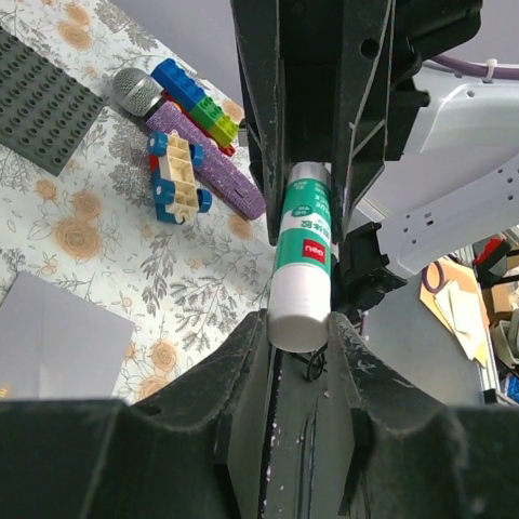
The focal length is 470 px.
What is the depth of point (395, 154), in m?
0.360
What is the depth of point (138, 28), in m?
0.650
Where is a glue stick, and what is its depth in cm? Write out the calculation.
Pixel: (300, 287)
Endpoints: (276, 257), (330, 257)
Size in pixels = 330 - 276 = 54 px
True size ~ 1.8 cm
Distance = focal length * true size / size in pixels = 470 * 1.8 / 54 = 15.7 cm
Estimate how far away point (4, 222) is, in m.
0.406
